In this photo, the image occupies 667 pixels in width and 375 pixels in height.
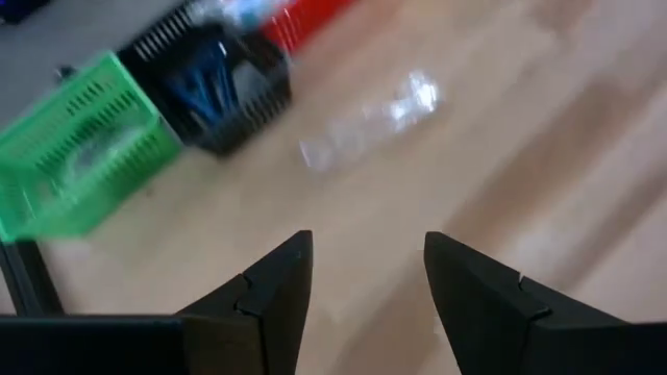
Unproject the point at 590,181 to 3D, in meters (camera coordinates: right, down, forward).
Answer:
(0.179, -0.006, 0.236)

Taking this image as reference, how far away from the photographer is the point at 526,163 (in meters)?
0.250

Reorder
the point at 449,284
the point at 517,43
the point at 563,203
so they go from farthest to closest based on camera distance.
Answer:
the point at 517,43 > the point at 563,203 > the point at 449,284

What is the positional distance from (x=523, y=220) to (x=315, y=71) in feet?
0.727

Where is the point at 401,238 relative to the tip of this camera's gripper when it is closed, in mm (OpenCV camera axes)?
(38, 16, 141)

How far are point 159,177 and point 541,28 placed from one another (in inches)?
14.48

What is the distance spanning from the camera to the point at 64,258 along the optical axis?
30.9 centimetres

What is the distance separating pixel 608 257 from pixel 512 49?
0.181 metres

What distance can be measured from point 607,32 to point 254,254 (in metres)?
0.339

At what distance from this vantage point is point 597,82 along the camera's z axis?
0.853 ft

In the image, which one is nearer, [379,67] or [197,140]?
[197,140]

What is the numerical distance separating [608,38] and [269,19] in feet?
0.912

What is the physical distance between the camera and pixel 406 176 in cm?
26.6

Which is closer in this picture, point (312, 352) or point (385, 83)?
point (312, 352)

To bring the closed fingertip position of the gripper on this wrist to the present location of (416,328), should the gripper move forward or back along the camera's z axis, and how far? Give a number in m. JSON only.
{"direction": "forward", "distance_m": 0.117}

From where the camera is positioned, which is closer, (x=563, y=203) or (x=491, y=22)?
(x=563, y=203)

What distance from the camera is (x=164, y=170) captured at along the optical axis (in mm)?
320

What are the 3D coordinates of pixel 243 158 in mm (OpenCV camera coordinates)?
(-84, -29, 306)

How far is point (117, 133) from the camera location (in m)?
0.334

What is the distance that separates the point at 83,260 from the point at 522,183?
377mm

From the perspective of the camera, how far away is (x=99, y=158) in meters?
0.321

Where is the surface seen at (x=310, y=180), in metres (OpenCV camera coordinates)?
(-0.022, -0.008, 0.284)

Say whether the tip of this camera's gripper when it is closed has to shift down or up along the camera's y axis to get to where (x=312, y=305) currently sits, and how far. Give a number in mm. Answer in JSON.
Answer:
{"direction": "down", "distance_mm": 65}

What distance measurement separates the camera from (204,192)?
0.302 meters

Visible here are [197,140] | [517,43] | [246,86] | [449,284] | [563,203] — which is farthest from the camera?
[246,86]

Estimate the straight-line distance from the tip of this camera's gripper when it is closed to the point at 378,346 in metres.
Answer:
0.148

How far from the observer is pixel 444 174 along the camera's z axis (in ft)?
0.855
